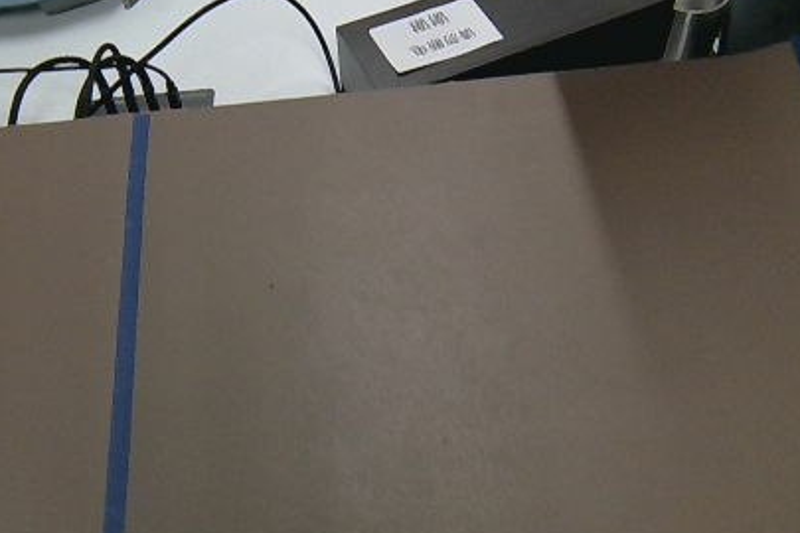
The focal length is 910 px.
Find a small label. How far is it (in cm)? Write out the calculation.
Pixel: (441, 32)
Opposite edges: (382, 52), (487, 17)
Size in the image = √((487 − 382)² + (52 − 17)²) = 111 px
Actual size ≈ 7.9 cm
Distance = focal length × actual size / size in the image = 910 × 7.9 / 111 = 64.8 cm
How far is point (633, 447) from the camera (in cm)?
42.9
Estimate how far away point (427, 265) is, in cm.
48.6
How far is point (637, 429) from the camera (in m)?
0.433
